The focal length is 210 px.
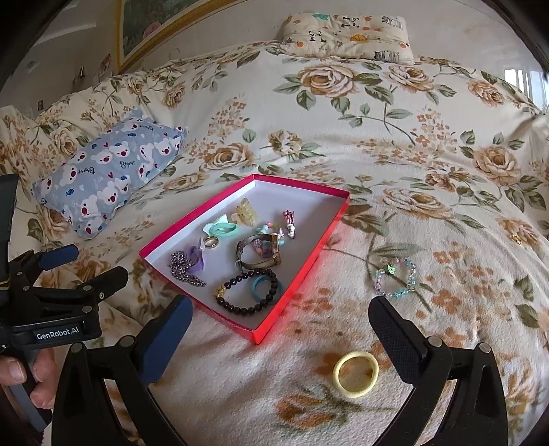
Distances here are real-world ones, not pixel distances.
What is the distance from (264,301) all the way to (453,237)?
291 millimetres

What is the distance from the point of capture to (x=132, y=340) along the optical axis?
0.06 metres

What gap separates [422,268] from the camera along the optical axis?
217mm

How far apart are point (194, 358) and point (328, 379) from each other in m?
0.12

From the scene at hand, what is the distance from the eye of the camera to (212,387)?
0.14 metres

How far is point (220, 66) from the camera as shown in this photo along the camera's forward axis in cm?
55.6

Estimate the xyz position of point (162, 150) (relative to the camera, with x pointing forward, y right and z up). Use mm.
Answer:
(638, -423, 309)

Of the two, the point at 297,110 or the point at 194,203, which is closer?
the point at 194,203

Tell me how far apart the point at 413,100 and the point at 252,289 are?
636mm

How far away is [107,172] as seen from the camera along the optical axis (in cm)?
45.3

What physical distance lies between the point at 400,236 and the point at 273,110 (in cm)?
50.8

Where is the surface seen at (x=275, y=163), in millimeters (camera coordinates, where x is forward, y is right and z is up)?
(558, -10, 196)

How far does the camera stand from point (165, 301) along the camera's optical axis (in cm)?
23.1

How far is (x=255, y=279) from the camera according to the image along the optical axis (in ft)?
0.78

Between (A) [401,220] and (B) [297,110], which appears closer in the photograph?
(A) [401,220]

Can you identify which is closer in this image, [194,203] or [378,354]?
[378,354]

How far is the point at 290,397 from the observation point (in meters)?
0.12

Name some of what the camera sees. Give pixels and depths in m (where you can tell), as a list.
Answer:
- bed (429,164): 0.443 m
- beaded bracelet (394,278)
- yellow hair tie (355,374)
